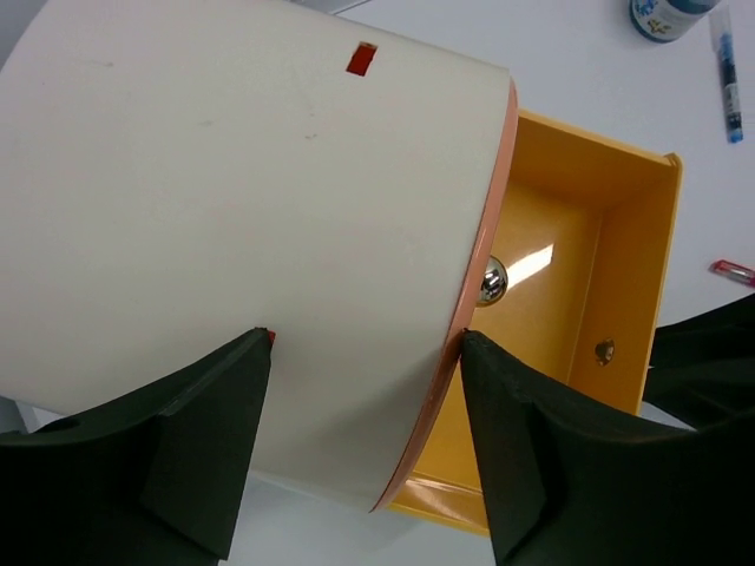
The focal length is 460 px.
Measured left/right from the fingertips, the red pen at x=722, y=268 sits 0.33 m to the right.
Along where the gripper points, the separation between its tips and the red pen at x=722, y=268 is 0.20 m.
